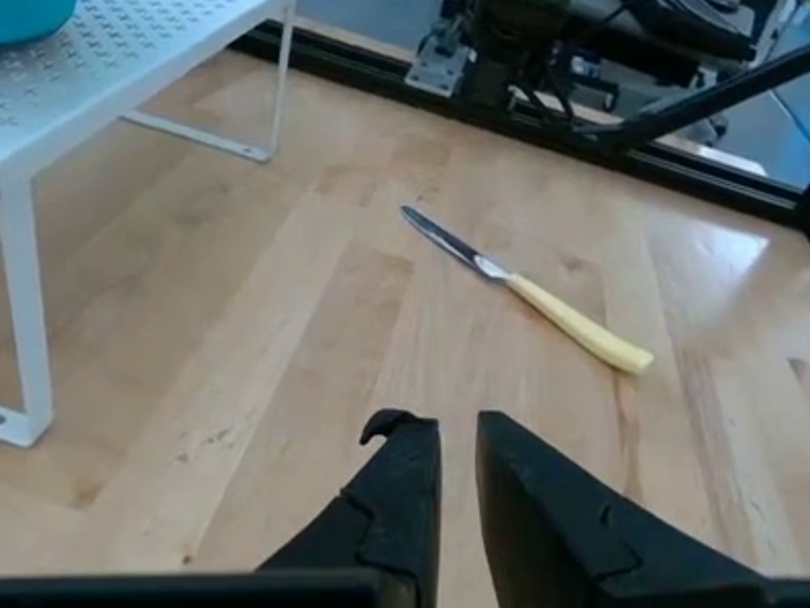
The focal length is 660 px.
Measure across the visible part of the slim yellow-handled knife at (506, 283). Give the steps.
Real size ≈ 18.9 cm
Endpoints: (415, 228), (645, 368)
Size in pixels = √((645 - 415)² + (368 - 228)²) = 269 px
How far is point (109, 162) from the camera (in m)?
0.463
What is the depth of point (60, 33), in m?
0.271
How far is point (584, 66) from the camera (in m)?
1.024
